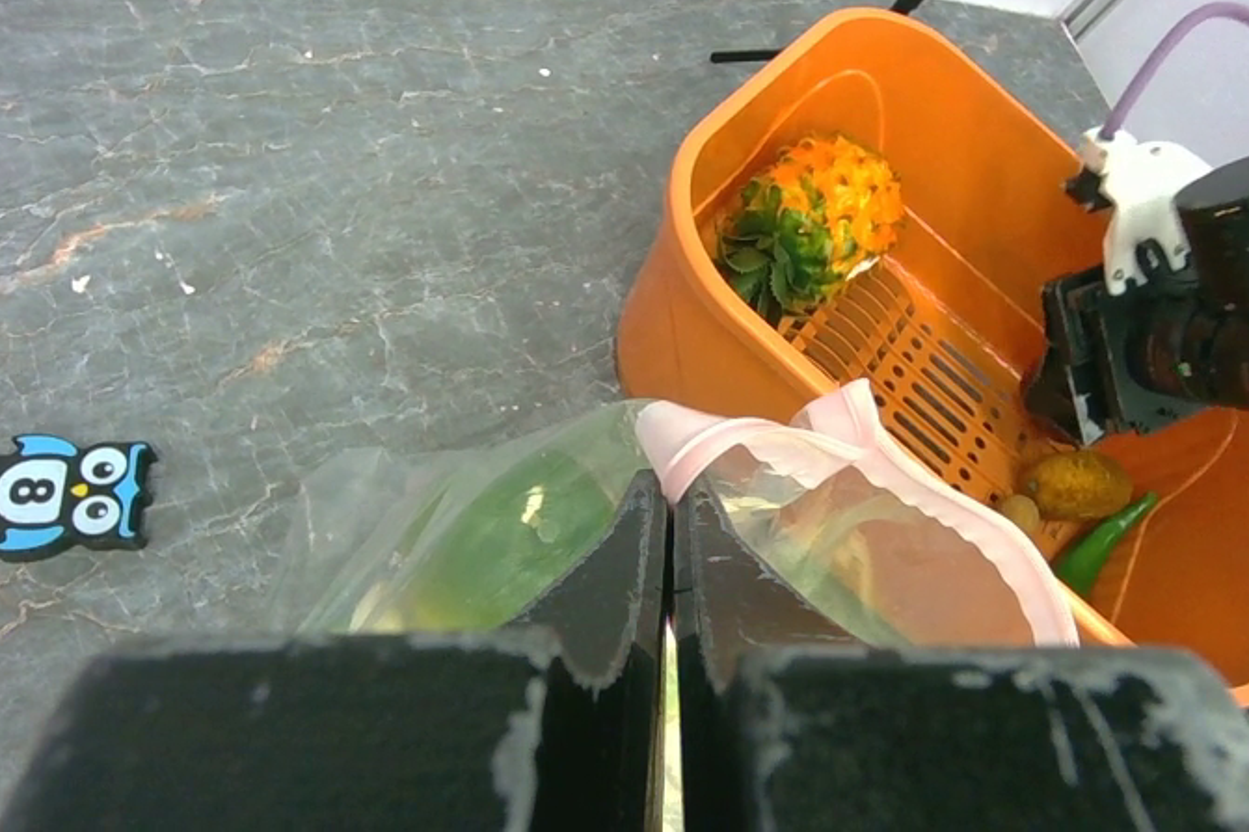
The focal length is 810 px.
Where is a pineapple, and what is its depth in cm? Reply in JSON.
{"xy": [810, 228], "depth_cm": 46.9}
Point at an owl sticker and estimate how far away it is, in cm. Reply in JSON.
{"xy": [58, 496], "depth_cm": 35.1}
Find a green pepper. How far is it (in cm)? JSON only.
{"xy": [1078, 566], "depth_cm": 51.1}
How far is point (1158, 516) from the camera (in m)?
0.520
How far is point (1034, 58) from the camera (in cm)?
84.6
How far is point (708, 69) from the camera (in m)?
0.647
